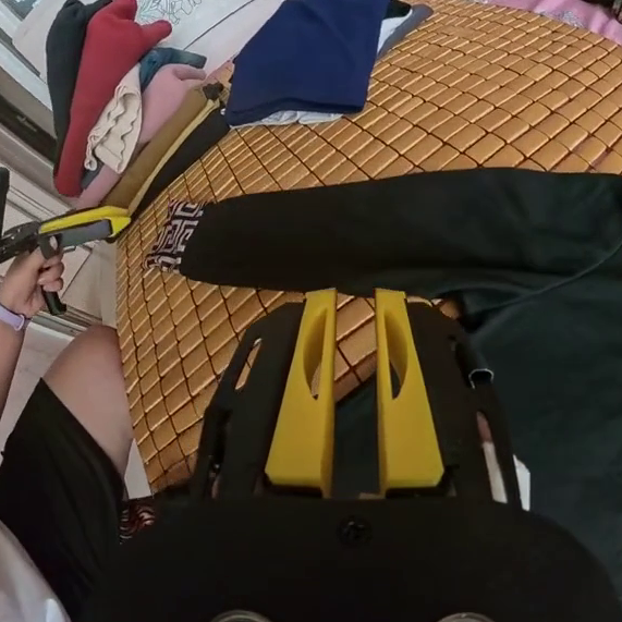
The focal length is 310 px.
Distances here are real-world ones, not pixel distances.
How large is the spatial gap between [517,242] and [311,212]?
0.150 meters

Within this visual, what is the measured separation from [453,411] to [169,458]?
22.8 centimetres

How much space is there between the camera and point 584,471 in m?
0.116

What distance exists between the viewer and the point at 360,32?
9.71 inches

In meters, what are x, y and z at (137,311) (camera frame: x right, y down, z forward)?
(-0.184, 0.002, 0.300)

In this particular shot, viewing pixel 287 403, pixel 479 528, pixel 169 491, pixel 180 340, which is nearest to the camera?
pixel 479 528

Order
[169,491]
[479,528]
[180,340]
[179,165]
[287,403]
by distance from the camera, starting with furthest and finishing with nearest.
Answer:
[179,165], [180,340], [169,491], [287,403], [479,528]

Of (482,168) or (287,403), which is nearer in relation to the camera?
(287,403)

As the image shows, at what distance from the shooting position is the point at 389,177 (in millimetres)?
206

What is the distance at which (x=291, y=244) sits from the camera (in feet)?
0.742

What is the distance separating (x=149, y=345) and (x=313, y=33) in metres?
0.364

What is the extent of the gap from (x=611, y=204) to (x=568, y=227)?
40 mm

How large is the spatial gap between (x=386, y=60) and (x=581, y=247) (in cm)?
29.4

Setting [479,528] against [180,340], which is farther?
[180,340]

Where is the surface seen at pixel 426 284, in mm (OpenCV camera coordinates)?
(67, -15, 169)

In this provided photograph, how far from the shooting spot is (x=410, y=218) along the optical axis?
0.188 meters

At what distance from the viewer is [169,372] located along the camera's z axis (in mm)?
245

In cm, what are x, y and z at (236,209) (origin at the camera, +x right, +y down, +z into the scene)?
(-7.1, -9.3, 27.4)

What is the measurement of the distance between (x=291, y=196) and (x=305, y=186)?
0.014 meters

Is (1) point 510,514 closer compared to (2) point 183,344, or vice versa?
(1) point 510,514

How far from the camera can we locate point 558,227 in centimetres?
14.2

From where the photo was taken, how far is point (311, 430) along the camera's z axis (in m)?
0.069

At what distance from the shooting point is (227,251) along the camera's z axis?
259 millimetres
